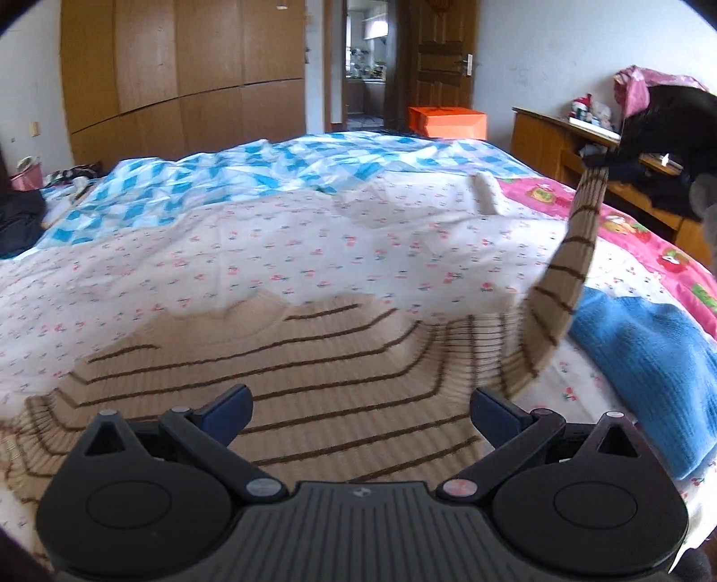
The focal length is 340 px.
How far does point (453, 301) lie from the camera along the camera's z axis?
35.4 centimetres

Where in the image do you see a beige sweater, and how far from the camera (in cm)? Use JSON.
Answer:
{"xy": [322, 371], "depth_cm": 29.4}

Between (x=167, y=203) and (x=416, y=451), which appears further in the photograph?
(x=167, y=203)

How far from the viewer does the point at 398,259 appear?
414 mm

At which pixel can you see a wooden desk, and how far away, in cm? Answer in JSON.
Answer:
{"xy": [565, 139], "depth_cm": 113.1}

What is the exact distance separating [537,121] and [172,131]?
2110mm

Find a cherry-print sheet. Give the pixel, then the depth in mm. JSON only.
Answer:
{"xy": [313, 241], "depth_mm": 457}

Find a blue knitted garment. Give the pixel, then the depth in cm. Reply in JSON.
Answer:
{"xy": [645, 371], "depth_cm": 22.4}

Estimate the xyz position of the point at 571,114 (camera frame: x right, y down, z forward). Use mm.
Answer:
(1097, -1028, 1265)

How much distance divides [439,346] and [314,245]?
9.35 inches

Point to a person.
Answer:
[672, 130]

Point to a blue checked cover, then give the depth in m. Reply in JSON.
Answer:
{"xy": [251, 174], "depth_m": 0.691}

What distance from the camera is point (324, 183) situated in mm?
684

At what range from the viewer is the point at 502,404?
4.23 inches

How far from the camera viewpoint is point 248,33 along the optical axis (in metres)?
1.457

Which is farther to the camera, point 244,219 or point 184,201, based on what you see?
point 184,201

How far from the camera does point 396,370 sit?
292mm

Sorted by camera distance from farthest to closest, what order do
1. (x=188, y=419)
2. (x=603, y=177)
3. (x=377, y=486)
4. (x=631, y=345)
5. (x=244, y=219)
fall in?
(x=244, y=219) > (x=631, y=345) > (x=603, y=177) > (x=188, y=419) > (x=377, y=486)

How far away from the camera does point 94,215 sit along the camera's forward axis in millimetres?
607

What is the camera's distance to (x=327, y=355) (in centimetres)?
30.7

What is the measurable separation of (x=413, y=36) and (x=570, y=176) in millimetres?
2168

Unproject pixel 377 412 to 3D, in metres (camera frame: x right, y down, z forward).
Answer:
(0.014, 0.081, 0.260)

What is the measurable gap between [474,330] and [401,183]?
0.441m
